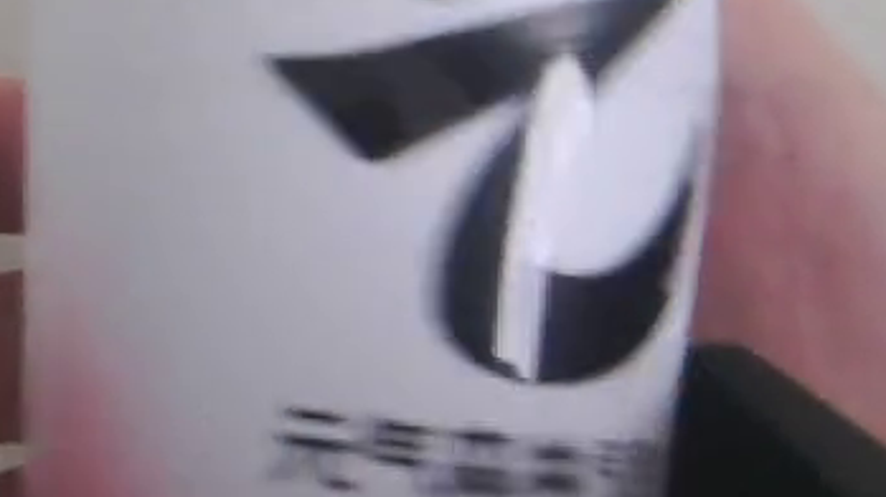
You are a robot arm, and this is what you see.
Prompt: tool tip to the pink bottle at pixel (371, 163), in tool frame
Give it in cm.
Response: 0.4 to the right, 3.7 up, 1.9 back

